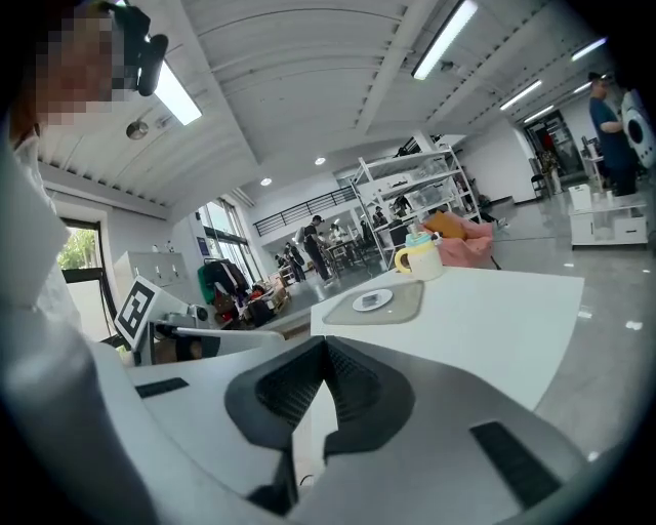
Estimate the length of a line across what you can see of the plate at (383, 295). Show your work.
Real span ≈ 15.9 cm
Opposite edges: (352, 305), (393, 295)
Span in pixels = √((393 - 352)² + (305 - 295)²) = 42 px
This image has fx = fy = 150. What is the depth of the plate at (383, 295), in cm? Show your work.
Distance = focal length × real span / span in pixels = 150 × 15.9 / 42 = 56.8 cm
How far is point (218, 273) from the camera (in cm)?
254.5
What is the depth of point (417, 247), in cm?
50.4
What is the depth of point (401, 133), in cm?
242.8
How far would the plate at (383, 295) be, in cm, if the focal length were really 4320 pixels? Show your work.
Distance = focal length × real span / span in pixels = 4320 × 15.9 / 42 = 1635.4 cm
